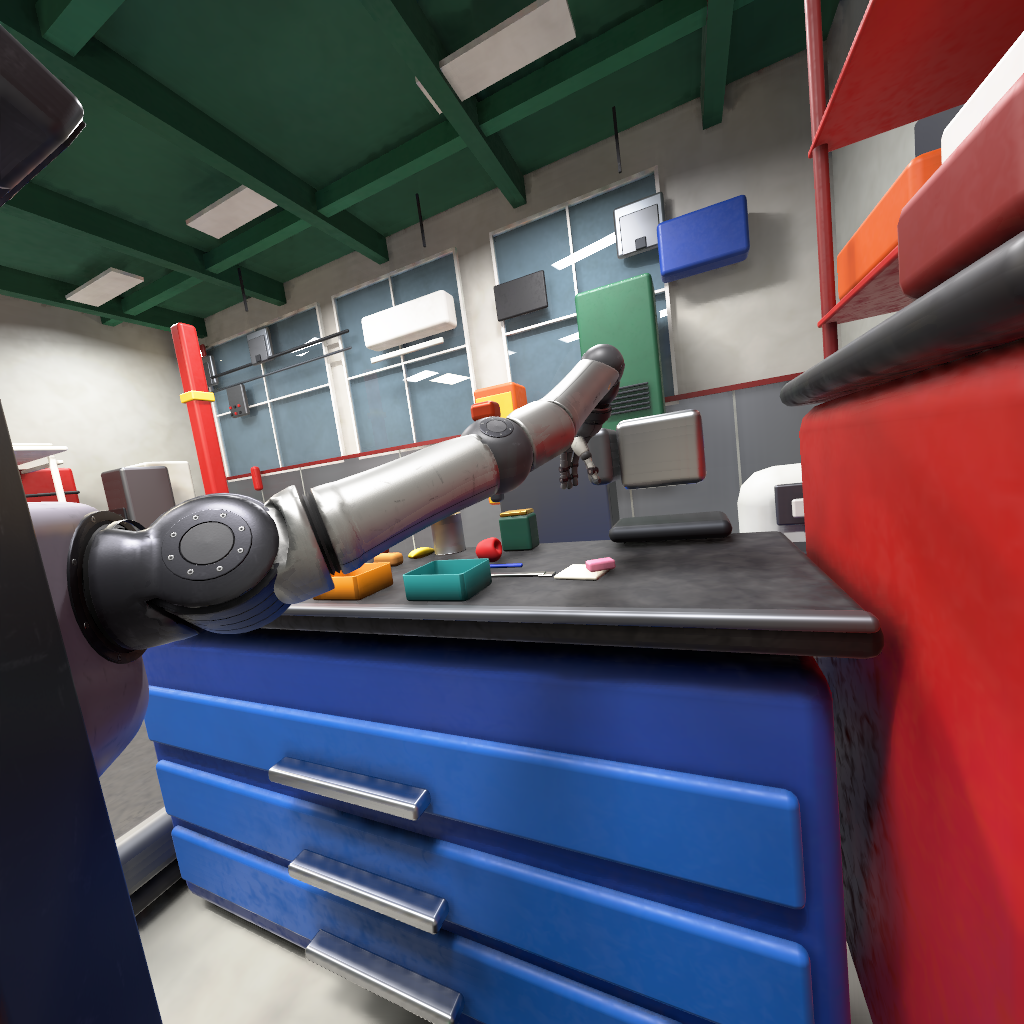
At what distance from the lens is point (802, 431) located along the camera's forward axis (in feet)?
2.452

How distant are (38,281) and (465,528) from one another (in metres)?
6.982

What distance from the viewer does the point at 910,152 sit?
2725mm

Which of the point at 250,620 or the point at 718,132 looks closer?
the point at 250,620

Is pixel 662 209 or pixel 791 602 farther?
pixel 662 209

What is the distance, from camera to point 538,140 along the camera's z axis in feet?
15.204

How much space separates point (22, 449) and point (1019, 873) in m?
7.365

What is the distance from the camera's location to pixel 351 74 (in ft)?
11.880

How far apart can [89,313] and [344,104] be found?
568.3 cm

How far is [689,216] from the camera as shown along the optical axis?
4.243 metres

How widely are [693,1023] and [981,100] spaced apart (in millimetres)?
1941

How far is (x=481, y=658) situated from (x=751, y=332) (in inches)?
201.02

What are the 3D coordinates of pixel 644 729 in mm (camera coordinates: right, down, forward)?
(187, 307, 581)

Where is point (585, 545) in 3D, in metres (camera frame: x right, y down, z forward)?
(0.185, 0.084, 1.036)

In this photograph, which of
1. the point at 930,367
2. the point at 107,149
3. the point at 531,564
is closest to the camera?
the point at 930,367

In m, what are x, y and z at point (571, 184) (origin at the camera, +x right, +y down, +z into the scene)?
(0.716, -3.944, 4.955)

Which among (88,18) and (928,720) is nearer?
(928,720)

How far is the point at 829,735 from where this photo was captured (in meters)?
0.504

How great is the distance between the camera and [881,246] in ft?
4.660

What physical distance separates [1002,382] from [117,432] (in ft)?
32.461

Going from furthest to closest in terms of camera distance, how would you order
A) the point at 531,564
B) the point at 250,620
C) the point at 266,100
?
the point at 266,100 → the point at 531,564 → the point at 250,620

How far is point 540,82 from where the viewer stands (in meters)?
3.748

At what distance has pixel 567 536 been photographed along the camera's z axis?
3.182m
